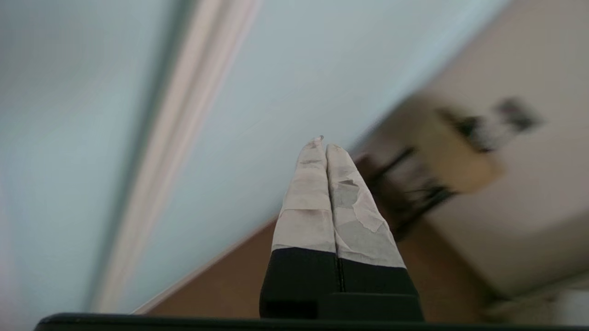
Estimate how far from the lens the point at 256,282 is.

1051 mm

